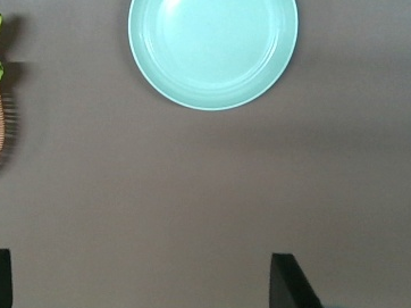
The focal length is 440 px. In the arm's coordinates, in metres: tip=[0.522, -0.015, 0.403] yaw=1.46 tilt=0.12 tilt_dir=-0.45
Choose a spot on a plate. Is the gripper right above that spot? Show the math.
Plate: at (213, 23)
Going straight down, the gripper lands at: (173, 99)
Error right in the picture ≈ 0.050 m
Error up in the picture ≈ 0.091 m
Picture right, in the arm's axes = (cos(yaw), sin(yaw)) = (cos(1.46), sin(1.46)) = (0.111, 0.994)
Picture up, in the arm's axes = (-sin(yaw), cos(yaw)) = (-0.994, 0.111)
Move = error right * picture right + error up * picture up = 0.050 * (0.111, 0.994) + 0.091 * (-0.994, 0.111) = (-0.085, 0.060) m
New position = tip + move = (0.522, -0.015) + (-0.085, 0.060) = (0.437, 0.045) m
Distance to move = sqrt((-0.085)^2 + 0.060^2) = 0.104 m
Lined up (within 0.02 m)? 0.104 >= 0.02, so no
